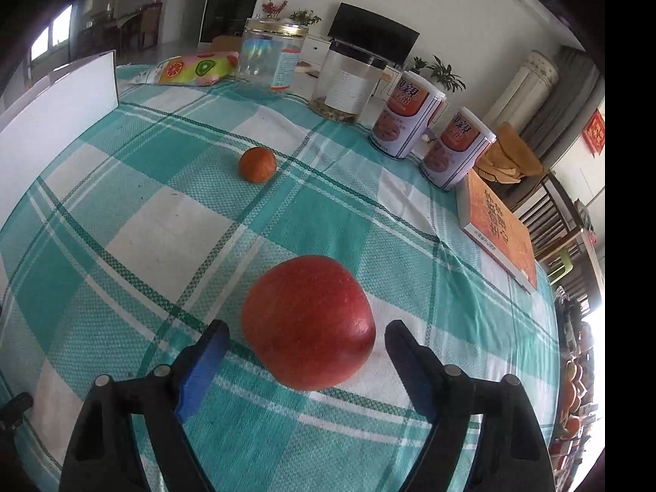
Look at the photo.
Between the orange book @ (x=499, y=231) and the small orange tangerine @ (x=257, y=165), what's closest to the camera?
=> the small orange tangerine
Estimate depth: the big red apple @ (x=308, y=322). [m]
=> 0.088 metres
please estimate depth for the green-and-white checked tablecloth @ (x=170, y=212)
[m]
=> 0.155 metres
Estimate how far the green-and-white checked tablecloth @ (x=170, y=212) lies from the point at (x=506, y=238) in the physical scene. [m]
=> 0.416 metres
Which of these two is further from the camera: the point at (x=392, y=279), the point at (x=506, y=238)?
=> the point at (x=506, y=238)
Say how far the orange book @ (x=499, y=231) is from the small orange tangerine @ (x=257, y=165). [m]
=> 0.333 metres
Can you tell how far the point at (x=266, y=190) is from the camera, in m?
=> 0.190 metres
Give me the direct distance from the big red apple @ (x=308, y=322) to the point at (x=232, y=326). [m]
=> 0.065 metres
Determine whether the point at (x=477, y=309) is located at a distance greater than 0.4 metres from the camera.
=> no
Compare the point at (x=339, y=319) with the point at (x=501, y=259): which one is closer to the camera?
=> the point at (x=339, y=319)
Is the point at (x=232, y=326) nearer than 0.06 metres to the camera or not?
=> no
